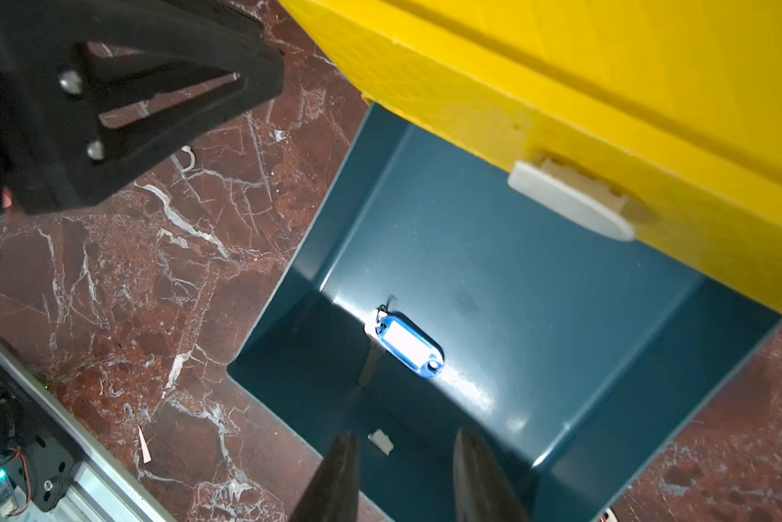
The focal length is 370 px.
Question: In a 1x2 grid whose cells are indexed by decreasing x, which cell contains the yellow box at (709, 52), column 0 or column 1?
Answer: Column 0.

Question: If you read the photo like a line of English text, does the drawer at (566, 321) come after or before the middle?
Answer: After.

